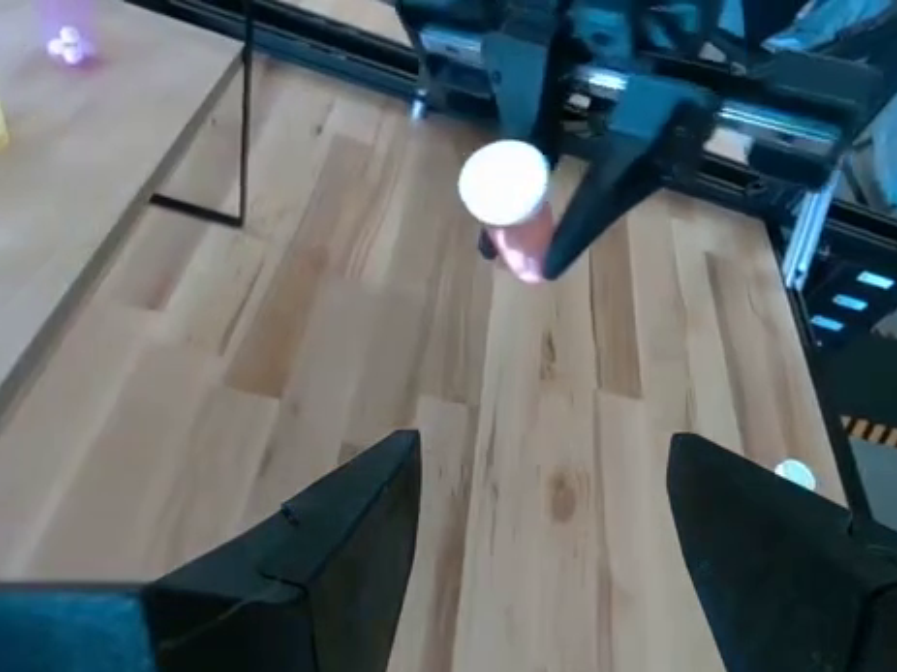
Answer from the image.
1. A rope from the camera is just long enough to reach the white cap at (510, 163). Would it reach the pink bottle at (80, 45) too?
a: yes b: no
b: no
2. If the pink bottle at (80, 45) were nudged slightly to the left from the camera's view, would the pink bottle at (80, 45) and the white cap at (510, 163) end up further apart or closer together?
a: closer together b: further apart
b: further apart
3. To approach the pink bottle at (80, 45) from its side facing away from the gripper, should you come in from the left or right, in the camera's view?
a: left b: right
a: left
